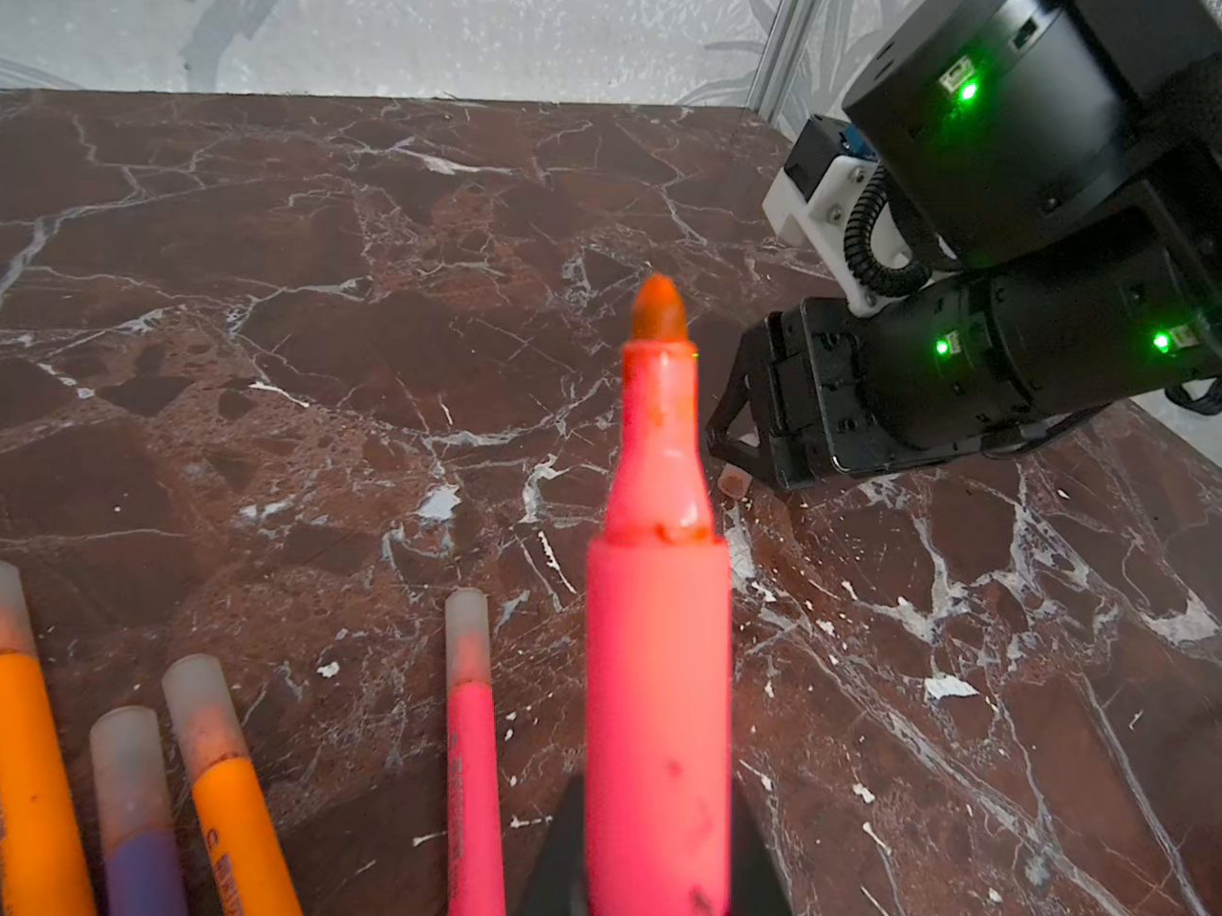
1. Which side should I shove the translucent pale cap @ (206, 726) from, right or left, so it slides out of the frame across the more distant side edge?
left
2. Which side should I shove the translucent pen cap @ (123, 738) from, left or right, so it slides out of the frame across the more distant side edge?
left
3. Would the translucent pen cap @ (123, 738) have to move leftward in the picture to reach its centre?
no
